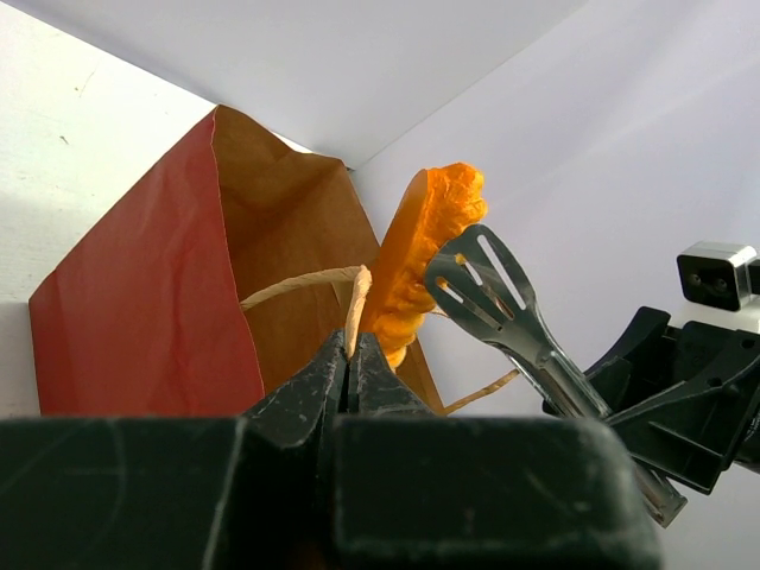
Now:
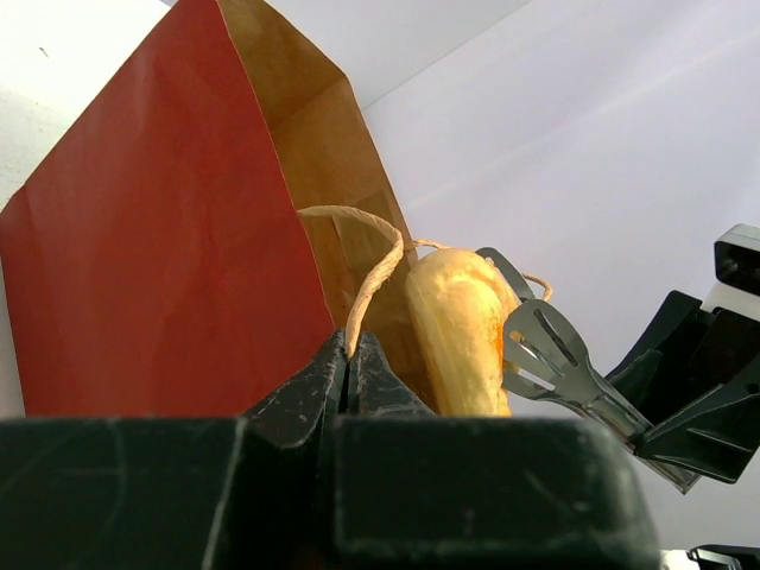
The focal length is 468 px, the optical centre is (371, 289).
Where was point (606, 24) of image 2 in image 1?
[598, 77]
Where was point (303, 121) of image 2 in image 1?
[304, 200]
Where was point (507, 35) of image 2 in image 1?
[505, 92]
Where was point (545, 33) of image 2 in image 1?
[541, 89]
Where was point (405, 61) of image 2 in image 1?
[410, 122]
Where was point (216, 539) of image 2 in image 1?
on the gripper
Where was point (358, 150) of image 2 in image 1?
[354, 224]
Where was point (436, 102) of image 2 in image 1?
[442, 158]
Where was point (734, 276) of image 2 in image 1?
moved
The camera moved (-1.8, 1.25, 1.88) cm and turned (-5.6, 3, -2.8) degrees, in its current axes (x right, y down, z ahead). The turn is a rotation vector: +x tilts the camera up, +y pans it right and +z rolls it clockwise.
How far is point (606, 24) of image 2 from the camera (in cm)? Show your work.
Match in image 1: (598, 77)
Lens distortion: small
Without the rotation = (598, 77) rotated by (5.6, -3, 2.8) degrees = (590, 37)
Disparity in x = 590 - 606 = -16 px
Pixels from centre = 590 - 371 = 219 px
Depth = (focal length * move right - pixels from centre * move ahead) / disparity = (468 * (-1.8) - 219 * 1.88) / (-16) = (-842.4 - 411.72) / (-16) = -1254.12 / (-16) = 78.4 cm
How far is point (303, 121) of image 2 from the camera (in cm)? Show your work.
Match in image 1: (304, 200)
Lens distortion: small
Without the rotation = (304, 200) rotated by (5.6, -3, 2.8) degrees = (283, 147)
Disparity in y = 147 - 121 = 26 px
Pixels from centre = 147 - 289 = -142 px
Depth = (focal length * move down - pixels from centre * move ahead) / disparity = (468 * 1.25 - (-142) * 1.88) / 26 = (585 - (-266.96)) / 26 = 851.96 / 26 = 32.8 cm
